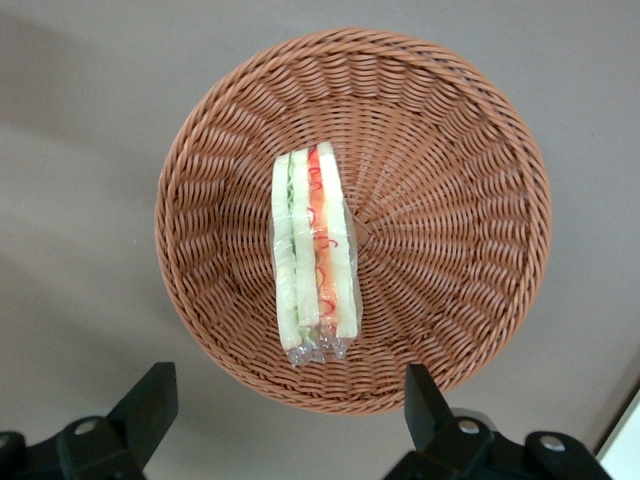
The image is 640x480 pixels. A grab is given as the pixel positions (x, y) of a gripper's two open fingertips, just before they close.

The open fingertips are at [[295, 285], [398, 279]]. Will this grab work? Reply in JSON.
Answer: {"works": false, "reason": "finger_hits_object"}

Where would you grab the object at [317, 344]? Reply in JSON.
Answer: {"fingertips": [[267, 288], [364, 259]]}

